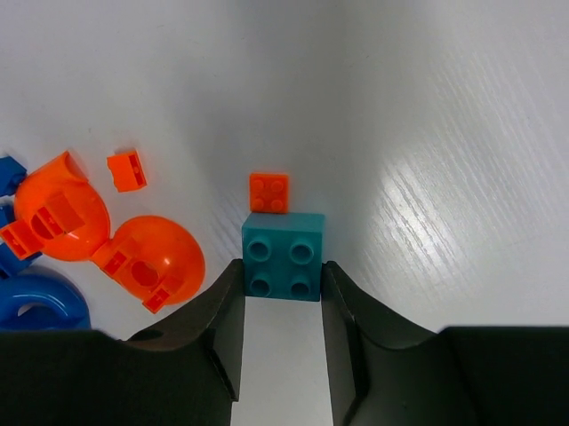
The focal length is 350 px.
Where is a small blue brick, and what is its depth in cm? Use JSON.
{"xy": [281, 243], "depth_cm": 13.6}
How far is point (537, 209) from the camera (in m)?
0.137
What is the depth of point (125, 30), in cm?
13.4
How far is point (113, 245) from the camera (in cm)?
16.3
